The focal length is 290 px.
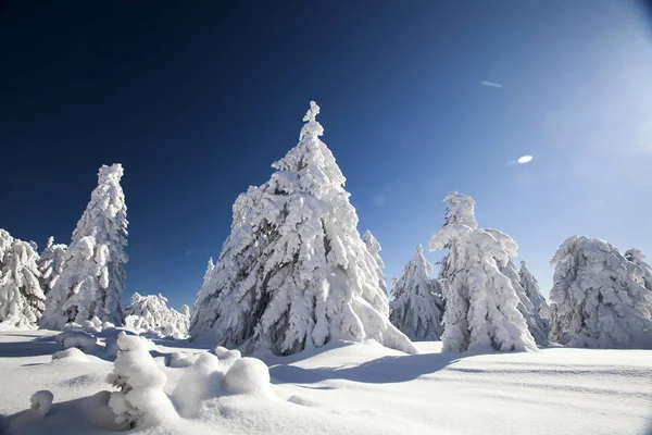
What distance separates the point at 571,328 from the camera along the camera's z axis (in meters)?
17.0

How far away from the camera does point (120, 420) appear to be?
262cm

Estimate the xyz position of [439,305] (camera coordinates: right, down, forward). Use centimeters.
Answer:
(1113, 857, 2845)

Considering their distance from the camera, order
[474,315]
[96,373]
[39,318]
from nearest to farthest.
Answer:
1. [96,373]
2. [474,315]
3. [39,318]

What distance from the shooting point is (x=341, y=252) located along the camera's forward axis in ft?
40.1

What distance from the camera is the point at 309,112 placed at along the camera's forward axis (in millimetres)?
15672

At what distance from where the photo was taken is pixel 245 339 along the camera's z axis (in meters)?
13.1

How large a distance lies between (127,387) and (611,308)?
21250 mm

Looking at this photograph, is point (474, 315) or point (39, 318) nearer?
point (474, 315)

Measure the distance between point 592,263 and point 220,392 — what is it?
20.8 m

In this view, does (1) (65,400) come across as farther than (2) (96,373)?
No

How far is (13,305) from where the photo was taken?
21.6 meters

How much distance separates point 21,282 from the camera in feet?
73.9

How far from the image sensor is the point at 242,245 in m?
13.8

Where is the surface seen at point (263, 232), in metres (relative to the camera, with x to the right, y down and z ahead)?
(-3.10, 0.73, 14.40)

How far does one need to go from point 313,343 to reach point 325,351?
1080 millimetres

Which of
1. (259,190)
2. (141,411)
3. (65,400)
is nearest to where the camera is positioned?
(141,411)

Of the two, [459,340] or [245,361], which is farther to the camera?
[459,340]

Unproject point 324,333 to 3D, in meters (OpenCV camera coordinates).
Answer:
(-0.06, 4.30, 10.80)

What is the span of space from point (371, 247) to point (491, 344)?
2258 cm

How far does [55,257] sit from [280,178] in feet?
110

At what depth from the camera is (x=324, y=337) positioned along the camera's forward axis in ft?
35.2

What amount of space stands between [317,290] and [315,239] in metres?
2.25
